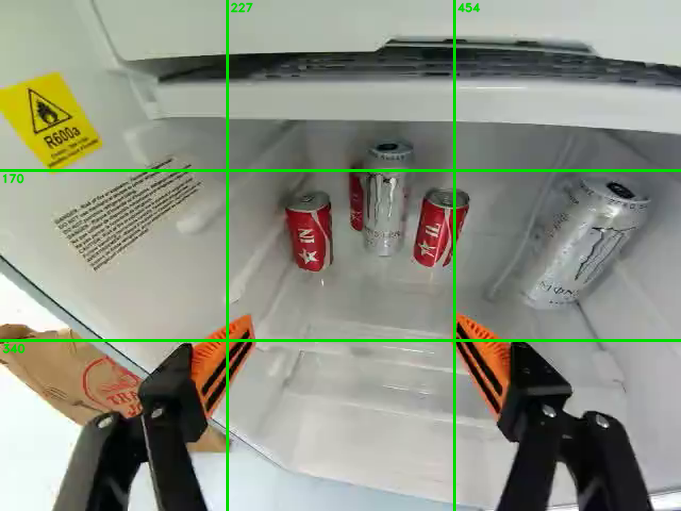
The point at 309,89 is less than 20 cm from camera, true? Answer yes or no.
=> yes
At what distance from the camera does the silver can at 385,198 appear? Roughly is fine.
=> 32 cm
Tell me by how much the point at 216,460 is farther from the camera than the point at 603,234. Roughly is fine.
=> 29 cm
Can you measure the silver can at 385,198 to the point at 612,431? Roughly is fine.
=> 28 cm
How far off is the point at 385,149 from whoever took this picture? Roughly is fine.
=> 30 cm
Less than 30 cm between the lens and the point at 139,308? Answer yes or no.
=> yes
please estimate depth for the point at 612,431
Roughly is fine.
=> 9 cm
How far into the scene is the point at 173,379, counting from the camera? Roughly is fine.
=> 11 cm
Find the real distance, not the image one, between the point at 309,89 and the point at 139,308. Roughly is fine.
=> 16 cm
